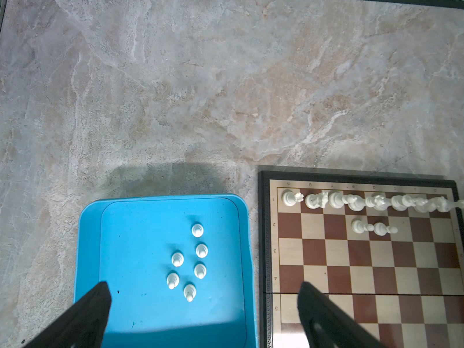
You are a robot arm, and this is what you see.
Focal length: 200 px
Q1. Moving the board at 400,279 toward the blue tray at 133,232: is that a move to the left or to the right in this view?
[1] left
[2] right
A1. 1

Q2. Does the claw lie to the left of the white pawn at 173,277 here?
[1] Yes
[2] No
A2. 2

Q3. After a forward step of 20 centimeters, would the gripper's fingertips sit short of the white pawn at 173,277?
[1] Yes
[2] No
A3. 2

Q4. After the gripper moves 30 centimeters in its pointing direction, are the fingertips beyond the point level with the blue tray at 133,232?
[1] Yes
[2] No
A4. 1

